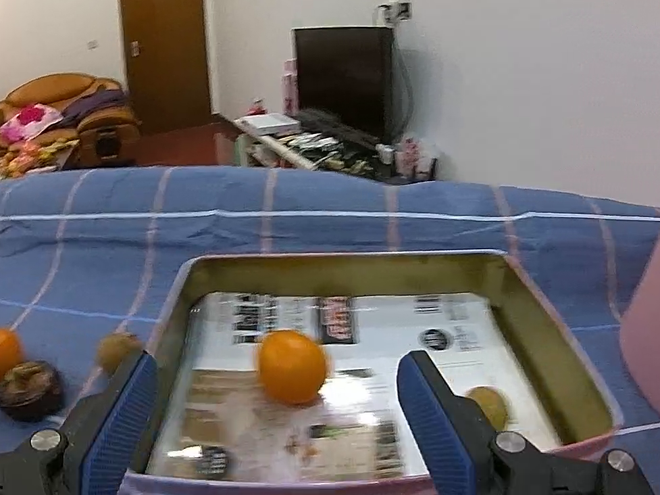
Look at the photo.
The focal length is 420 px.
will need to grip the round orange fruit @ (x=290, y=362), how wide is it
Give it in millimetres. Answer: Close to 35 mm.
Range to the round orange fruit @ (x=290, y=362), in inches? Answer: About 7.6 in.
